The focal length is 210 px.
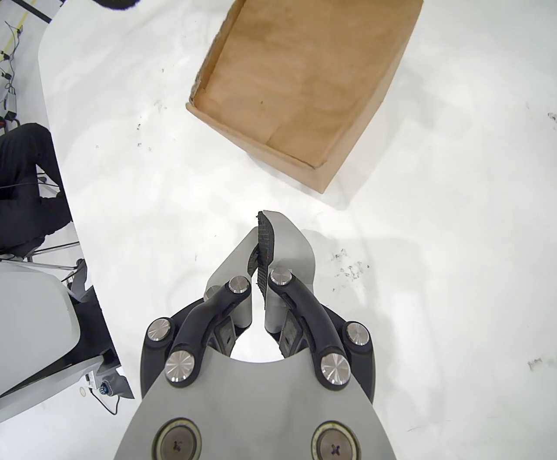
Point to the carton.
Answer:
(304,83)

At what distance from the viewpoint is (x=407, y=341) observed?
5.36 inches

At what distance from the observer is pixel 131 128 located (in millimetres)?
237

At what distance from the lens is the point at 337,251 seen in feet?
0.507

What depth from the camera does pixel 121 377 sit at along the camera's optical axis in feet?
2.230

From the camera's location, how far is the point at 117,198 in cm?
24.3

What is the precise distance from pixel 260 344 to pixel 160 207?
0.164 meters

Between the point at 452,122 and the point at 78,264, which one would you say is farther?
the point at 78,264

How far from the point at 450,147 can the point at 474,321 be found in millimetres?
114

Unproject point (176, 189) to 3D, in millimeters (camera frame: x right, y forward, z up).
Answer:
(-89, 211, 35)

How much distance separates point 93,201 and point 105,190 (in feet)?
0.084

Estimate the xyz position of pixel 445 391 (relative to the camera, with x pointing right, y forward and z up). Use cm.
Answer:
(12.2, 12.6, -11.2)

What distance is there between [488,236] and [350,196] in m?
0.090

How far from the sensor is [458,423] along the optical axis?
4.78 inches

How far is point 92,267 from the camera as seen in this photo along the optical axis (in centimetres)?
25.9

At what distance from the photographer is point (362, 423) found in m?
0.047

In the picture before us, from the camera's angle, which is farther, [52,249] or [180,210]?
[52,249]

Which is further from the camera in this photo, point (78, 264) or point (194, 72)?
point (78, 264)
